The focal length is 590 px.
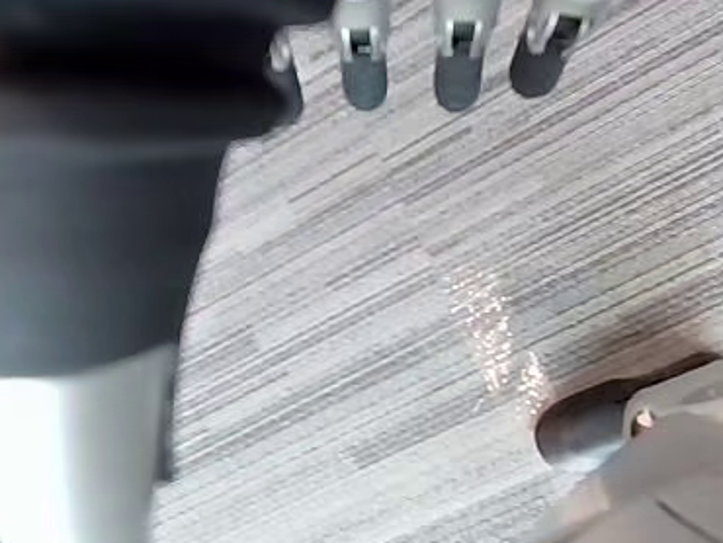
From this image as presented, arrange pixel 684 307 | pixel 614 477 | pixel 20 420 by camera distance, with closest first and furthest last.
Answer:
pixel 20 420 < pixel 614 477 < pixel 684 307

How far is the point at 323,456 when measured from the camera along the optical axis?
24.03 inches

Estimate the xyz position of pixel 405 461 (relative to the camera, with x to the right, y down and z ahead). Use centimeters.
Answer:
(4.4, 18.6, 58.8)

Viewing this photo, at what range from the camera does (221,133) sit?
0.179 ft

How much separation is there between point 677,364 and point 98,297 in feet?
1.820

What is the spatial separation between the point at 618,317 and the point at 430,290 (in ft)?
0.572

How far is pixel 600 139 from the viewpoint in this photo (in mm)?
546

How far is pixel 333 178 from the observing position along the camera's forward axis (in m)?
0.622

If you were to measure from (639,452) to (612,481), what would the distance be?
29 mm

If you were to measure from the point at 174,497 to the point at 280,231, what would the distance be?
30.9 centimetres

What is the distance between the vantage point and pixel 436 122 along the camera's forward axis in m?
0.592

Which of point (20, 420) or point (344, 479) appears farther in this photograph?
point (344, 479)

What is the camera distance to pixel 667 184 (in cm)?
52.8

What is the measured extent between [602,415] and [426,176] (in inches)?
10.83

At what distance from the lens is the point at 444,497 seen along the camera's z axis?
1.893 feet

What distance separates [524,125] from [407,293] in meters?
0.202

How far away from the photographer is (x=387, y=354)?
0.595 metres

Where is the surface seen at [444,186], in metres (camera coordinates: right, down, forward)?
(0.084, -0.086, 0.586)

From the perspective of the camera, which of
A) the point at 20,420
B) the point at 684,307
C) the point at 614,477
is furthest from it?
the point at 684,307

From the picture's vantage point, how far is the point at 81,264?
0.061 metres

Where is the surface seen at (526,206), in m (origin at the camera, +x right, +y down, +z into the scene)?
(0.160, -0.064, 0.563)

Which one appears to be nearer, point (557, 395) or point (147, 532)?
point (147, 532)
